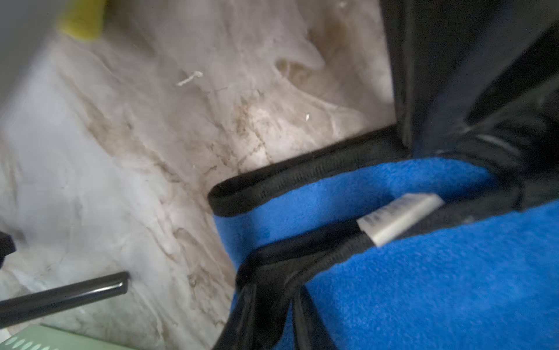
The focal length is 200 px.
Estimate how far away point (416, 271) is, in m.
0.086
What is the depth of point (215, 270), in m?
0.130
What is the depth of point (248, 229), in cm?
10.4
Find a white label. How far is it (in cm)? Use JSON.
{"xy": [387, 222], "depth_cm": 8.1}
